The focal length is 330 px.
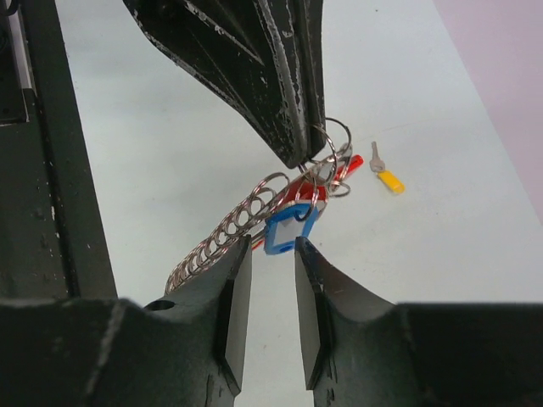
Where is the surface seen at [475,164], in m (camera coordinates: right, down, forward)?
(0.356, -0.073, 0.584)

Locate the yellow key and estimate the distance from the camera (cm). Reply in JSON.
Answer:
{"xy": [388, 179], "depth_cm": 49.6}

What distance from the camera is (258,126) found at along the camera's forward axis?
12.5cm

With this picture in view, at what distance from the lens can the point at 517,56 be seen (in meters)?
0.572

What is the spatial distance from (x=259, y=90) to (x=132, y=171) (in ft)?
1.035

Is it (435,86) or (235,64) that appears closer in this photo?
(235,64)

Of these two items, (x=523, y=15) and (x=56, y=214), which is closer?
(x=56, y=214)

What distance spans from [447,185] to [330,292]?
54.0 centimetres

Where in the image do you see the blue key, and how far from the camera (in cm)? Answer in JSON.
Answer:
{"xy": [288, 231], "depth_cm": 14.5}

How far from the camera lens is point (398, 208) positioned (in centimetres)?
49.9

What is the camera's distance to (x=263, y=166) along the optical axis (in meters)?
0.443

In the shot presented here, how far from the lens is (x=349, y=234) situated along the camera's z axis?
1.499ft

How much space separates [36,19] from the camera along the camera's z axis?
0.401 m

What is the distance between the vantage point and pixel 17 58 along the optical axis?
372 mm

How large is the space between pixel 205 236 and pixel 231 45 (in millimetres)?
302

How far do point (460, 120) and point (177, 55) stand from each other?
61.9 cm

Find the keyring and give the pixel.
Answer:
(229, 236)

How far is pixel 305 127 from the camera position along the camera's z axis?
0.114 metres

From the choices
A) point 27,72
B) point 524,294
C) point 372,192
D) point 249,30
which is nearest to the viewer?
point 249,30

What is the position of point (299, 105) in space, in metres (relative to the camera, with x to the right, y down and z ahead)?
(0.008, -0.033, 0.108)
